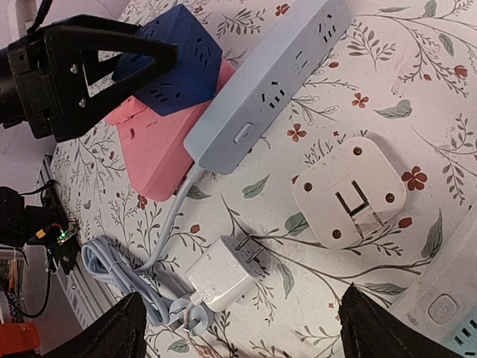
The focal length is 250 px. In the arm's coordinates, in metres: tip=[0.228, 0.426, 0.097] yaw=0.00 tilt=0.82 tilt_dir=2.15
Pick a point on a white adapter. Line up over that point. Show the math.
White adapter: pixel (352, 192)
Spot straight below the gripper: (305, 273)
Offset right in the picture: about 0.038 m
Offset up in the picture: about 0.053 m
Picture right, in the arm's axes = (cos(yaw), sin(yaw)) = (cos(0.00), sin(0.00)) = (1.000, 0.000)
Picture up, in the arm's axes = (-sin(yaw), cos(yaw)) = (0.000, 1.000)
Move = offset right * picture right + offset up * picture up = 0.038 * (1.000, 0.000) + 0.053 * (0.000, 1.000) = (0.038, 0.053) m
New position = tip + move = (0.228, 0.426) + (0.038, 0.053) = (0.266, 0.479) m
Distance to move = sqrt(0.038^2 + 0.053^2) = 0.065 m
Lined up already (within 0.02 m)? 0.065 >= 0.02, so no
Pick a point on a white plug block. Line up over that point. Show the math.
White plug block: pixel (226, 271)
Spot straight below the gripper: (305, 273)
Offset right in the picture: about -0.047 m
Offset up in the picture: about 0.004 m
Picture right, in the arm's axes = (cos(yaw), sin(yaw)) = (cos(0.00), sin(0.00)) = (1.000, 0.000)
Picture up, in the arm's axes = (-sin(yaw), cos(yaw)) = (0.000, 1.000)
Move = offset right * picture right + offset up * picture up = -0.047 * (1.000, 0.000) + 0.004 * (0.000, 1.000) = (-0.047, 0.004) m
New position = tip + move = (0.228, 0.426) + (-0.047, 0.004) = (0.181, 0.430) m
Distance to move = sqrt((-0.047)^2 + 0.004^2) = 0.047 m
Lined up already (within 0.02 m)? 0.047 >= 0.02, so no
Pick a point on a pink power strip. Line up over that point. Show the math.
Pink power strip: pixel (158, 159)
Spot straight below the gripper: (305, 273)
Offset right in the picture: about -0.099 m
Offset up in the picture: about 0.089 m
Picture right, in the arm's axes = (cos(yaw), sin(yaw)) = (cos(0.00), sin(0.00)) = (1.000, 0.000)
Picture up, in the arm's axes = (-sin(yaw), cos(yaw)) = (0.000, 1.000)
Move = offset right * picture right + offset up * picture up = -0.099 * (1.000, 0.000) + 0.089 * (0.000, 1.000) = (-0.099, 0.089) m
New position = tip + move = (0.228, 0.426) + (-0.099, 0.089) = (0.129, 0.515) m
Distance to move = sqrt((-0.099)^2 + 0.089^2) = 0.133 m
Lined up already (within 0.02 m)? 0.133 >= 0.02, so no
